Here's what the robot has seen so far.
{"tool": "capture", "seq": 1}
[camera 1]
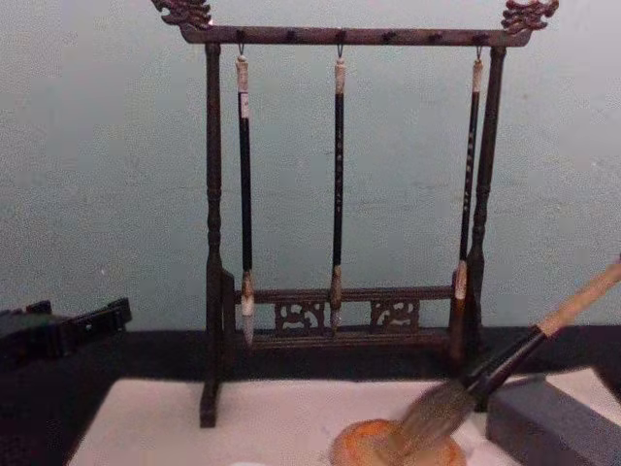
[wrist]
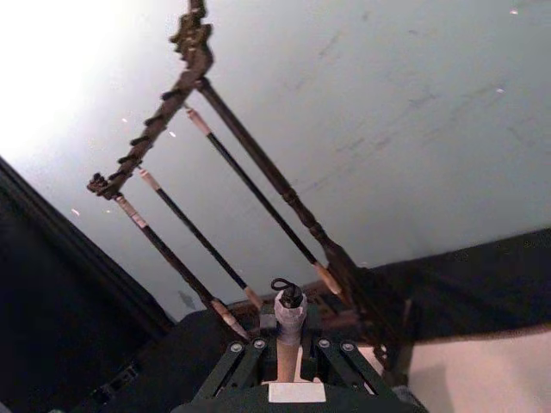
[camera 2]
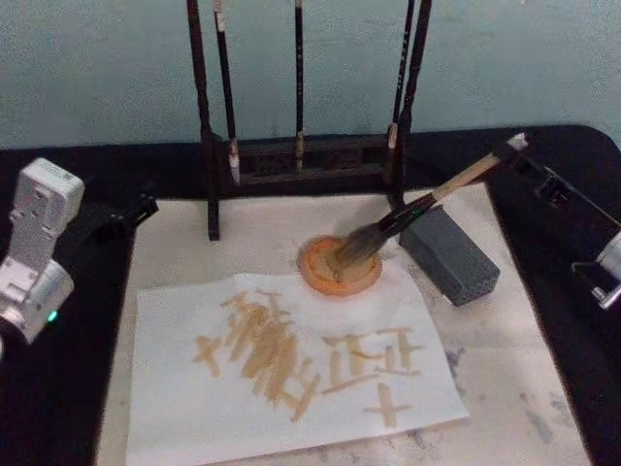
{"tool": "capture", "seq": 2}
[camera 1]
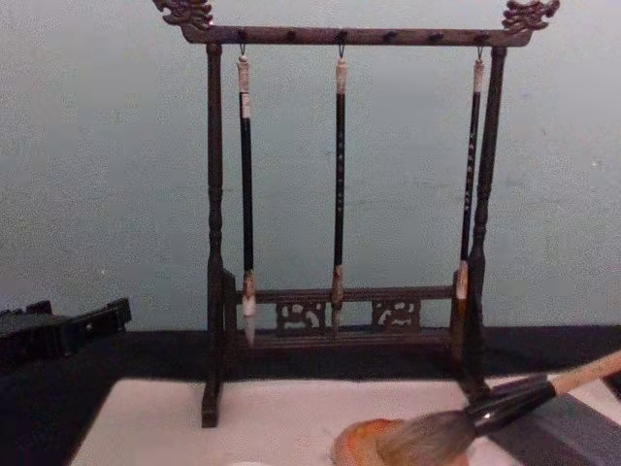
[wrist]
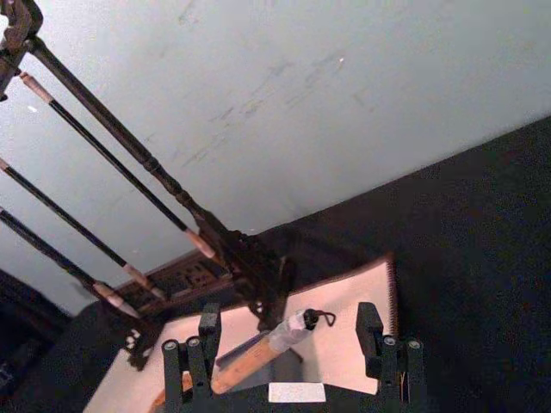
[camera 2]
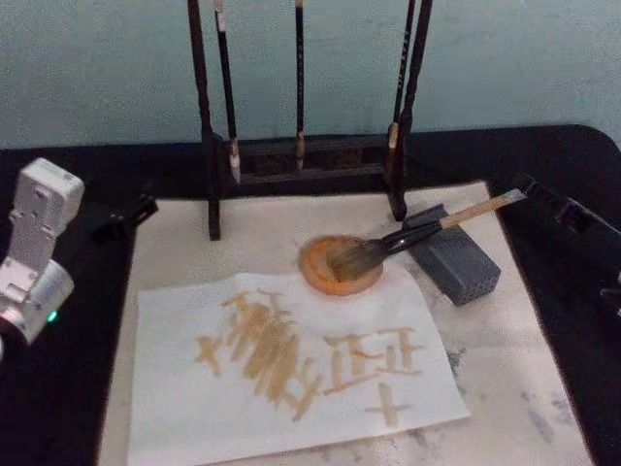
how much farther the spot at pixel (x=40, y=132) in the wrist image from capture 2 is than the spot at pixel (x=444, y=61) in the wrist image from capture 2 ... 217mm.
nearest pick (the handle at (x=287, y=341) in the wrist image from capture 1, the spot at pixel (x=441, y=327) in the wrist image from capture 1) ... The handle at (x=287, y=341) in the wrist image from capture 1.
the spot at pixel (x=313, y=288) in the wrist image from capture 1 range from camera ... 359mm.
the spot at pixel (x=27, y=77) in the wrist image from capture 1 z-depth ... 706mm.
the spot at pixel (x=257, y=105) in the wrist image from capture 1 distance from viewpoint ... 451mm.
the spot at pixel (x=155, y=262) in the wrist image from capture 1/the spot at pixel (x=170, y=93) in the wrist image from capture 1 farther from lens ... The spot at pixel (x=155, y=262) in the wrist image from capture 1.
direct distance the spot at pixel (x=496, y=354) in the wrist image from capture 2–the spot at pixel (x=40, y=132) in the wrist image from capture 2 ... 643mm.
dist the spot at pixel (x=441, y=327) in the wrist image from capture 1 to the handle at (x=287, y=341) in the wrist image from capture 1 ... 249mm.
